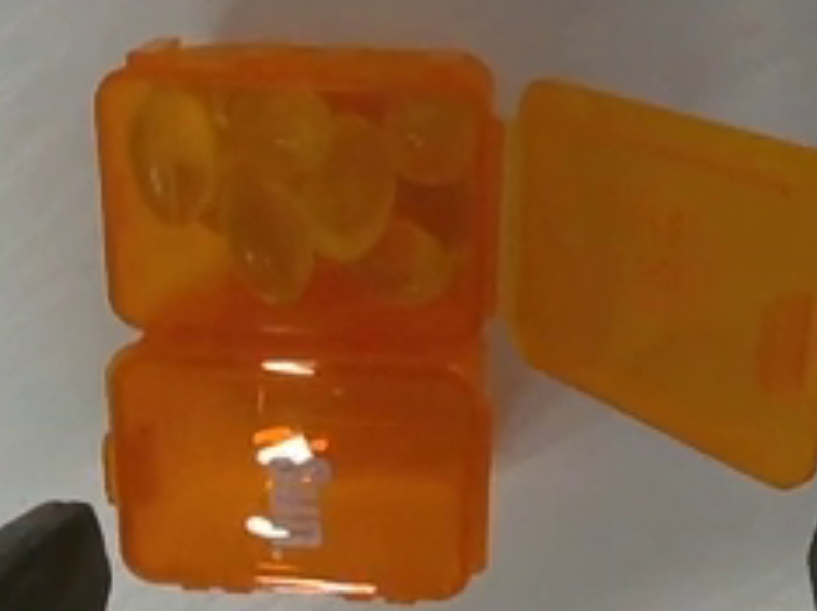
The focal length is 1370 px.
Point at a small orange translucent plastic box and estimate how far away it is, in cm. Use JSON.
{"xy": [322, 214], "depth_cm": 13.8}
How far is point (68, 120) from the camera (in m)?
0.155
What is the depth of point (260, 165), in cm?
13.7
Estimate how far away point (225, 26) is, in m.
0.150
